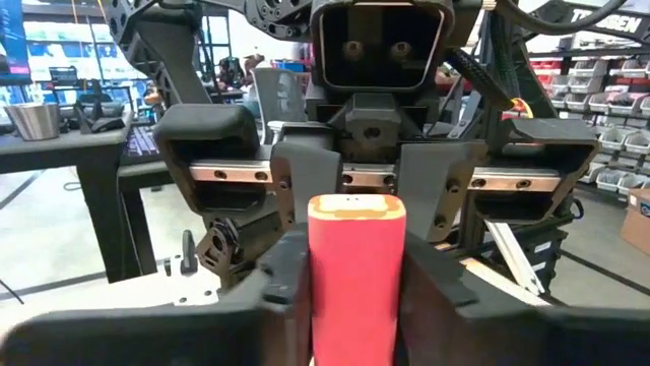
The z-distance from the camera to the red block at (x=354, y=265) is 8.1 cm.
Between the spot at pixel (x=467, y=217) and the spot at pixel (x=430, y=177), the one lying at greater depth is the spot at pixel (x=467, y=217).
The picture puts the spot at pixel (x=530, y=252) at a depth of 58.8 cm.
